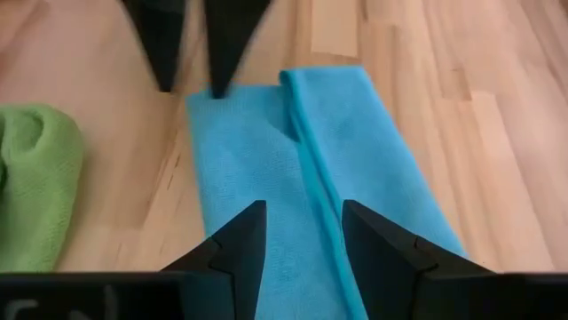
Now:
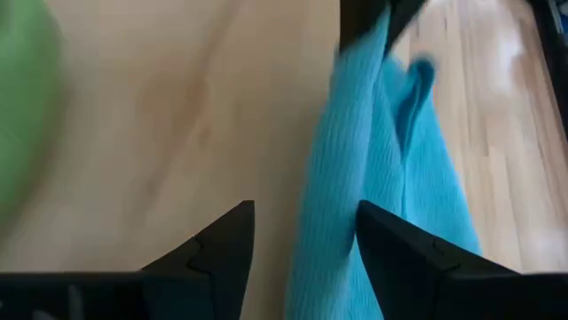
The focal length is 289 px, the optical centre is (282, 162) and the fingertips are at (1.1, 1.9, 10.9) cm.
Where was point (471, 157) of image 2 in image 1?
[445, 105]
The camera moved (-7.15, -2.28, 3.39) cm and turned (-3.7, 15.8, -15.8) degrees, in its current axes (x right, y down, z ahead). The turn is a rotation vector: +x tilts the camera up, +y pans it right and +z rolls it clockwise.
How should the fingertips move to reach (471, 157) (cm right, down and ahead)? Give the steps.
Same point in image 1: (445, 105)
Lens distortion: small
With the camera's turn undone = (445, 105) rotated by (3.7, -15.8, 15.8) degrees = (364, 125)
Disparity in x = 364 - 471 = -107 px
Pixels from centre = 364 - 282 = 82 px
Depth = (focal length × move right - pixels from centre × move ahead) / disparity = (289 × (-7.15) - 82 × 3.39) / (-107) = (-2066.35 - 277.98) / (-107) = -2344.33 / (-107) = 21.9 cm
Right of the camera ≈ 14.5 cm
Down from the camera ≈ -0.4 cm
From the fingertips = (right, down, depth) - fingertips = (14.5, -0.4, 21.9) - (1.1, 1.9, 10.9) = (13.4, -2.3, 11.0) cm
Between the fingers? no
